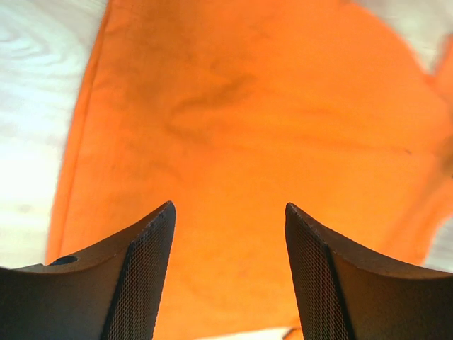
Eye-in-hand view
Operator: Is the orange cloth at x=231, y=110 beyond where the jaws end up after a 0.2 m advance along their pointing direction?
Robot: Nope
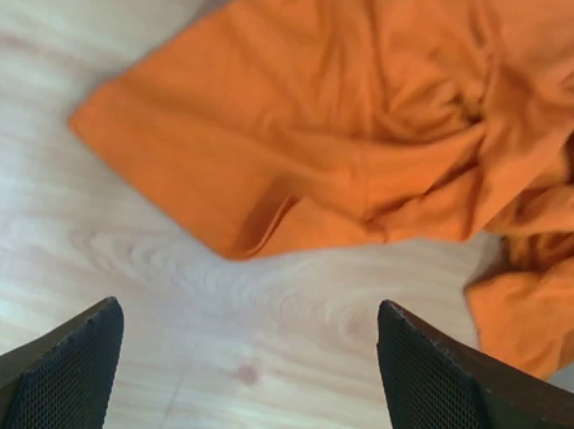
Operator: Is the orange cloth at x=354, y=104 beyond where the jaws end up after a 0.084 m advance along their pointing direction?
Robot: Yep
